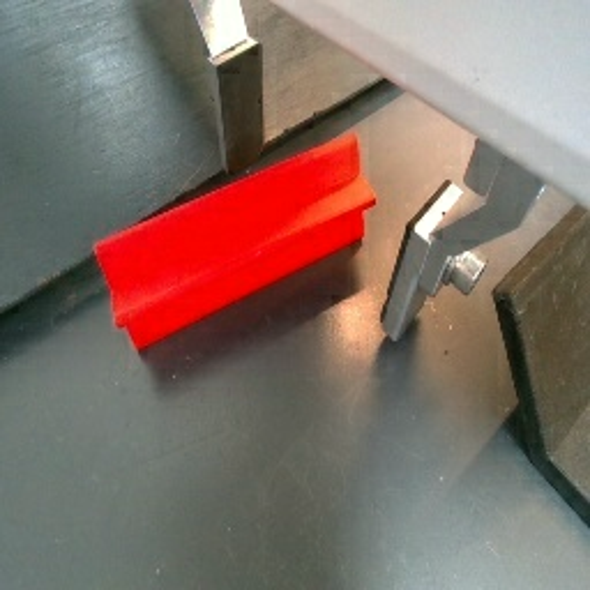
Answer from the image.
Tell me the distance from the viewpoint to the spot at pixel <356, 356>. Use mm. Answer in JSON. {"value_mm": 131}
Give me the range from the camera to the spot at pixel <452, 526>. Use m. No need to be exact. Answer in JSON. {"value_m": 0.10}
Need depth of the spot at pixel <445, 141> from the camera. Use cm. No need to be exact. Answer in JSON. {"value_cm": 19}
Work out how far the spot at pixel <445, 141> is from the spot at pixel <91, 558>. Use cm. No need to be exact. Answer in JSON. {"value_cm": 20}
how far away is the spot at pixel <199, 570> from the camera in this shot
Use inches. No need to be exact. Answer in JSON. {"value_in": 4}
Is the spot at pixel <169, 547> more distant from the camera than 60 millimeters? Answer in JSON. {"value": true}
